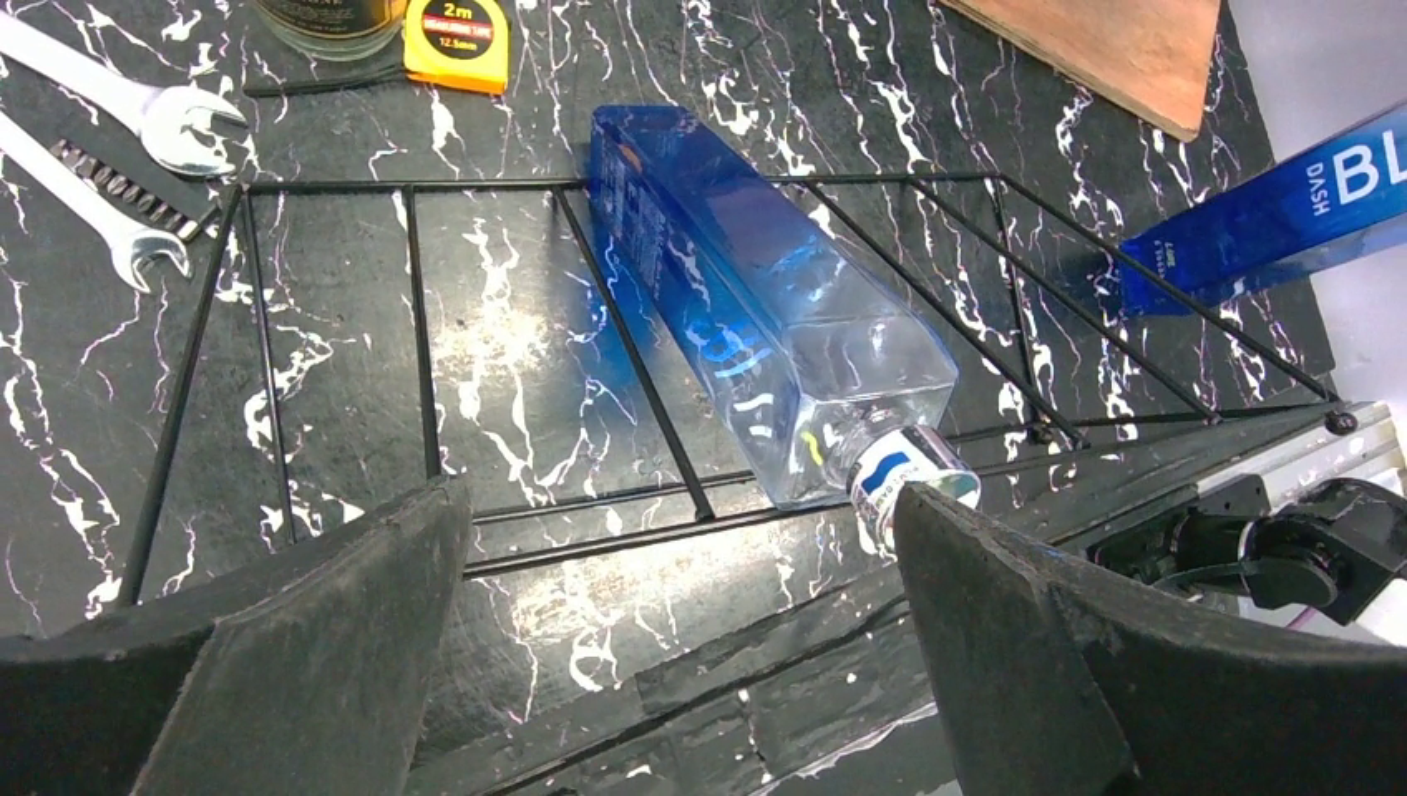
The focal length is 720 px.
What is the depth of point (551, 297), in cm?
43.1
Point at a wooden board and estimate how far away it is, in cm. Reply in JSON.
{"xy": [1130, 45], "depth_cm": 59.2}
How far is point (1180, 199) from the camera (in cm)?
61.3
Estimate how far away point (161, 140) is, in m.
0.364
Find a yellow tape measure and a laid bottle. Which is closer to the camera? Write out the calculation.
Yellow tape measure: pixel (472, 45), depth ≈ 40.7 cm
Laid bottle: pixel (823, 365), depth ≈ 22.8 cm
Compare the depths: 22.8 < 40.7
Answer: laid bottle
